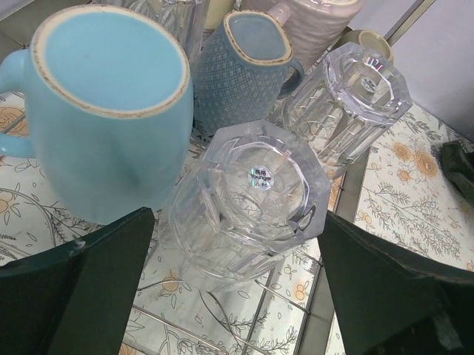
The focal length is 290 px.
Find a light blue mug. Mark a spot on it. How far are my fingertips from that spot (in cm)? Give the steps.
Where the fingertips would meet: pixel (231, 217), depth ≈ 14.9 cm
Light blue mug: pixel (102, 77), depth ≈ 10.8 cm
Forward = object depth - fingertip depth = 10.8 - 14.9 = -4.1 cm
Right of the fingertips ≈ -4.8 cm
Down from the fingertips ≈ -5.8 cm
Distance = √(forward² + right² + down²) = √((-4.1)² + (-4.8)² + (-5.8)²) = 8.6 cm
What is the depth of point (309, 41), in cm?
24.8
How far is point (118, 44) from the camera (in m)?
0.116
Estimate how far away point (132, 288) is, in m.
0.125
